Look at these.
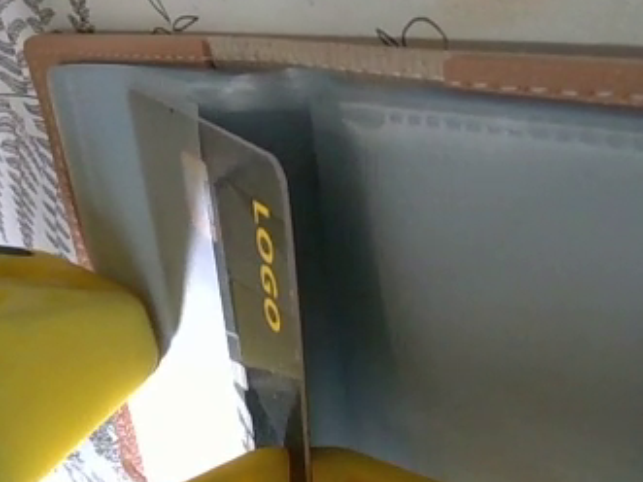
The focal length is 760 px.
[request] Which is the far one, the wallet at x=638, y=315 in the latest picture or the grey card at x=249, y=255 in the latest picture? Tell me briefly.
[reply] My answer is the grey card.
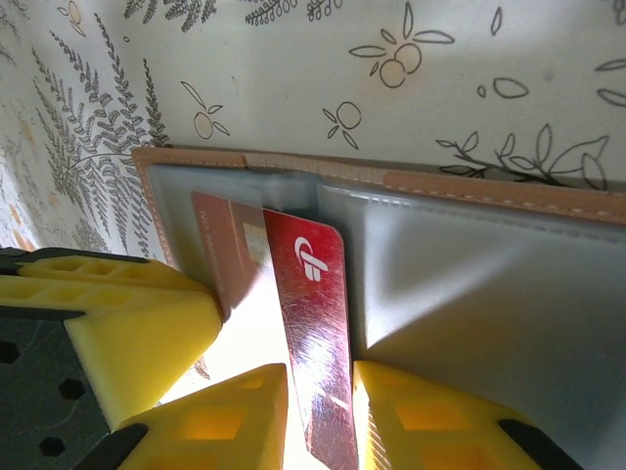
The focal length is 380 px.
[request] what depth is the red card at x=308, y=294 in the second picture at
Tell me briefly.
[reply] I'd estimate 3.7 inches.
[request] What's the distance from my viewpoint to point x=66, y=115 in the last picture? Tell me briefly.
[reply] Roughly 6.9 inches.
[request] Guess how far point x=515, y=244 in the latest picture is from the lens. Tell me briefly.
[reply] Roughly 2.4 inches from the viewpoint.
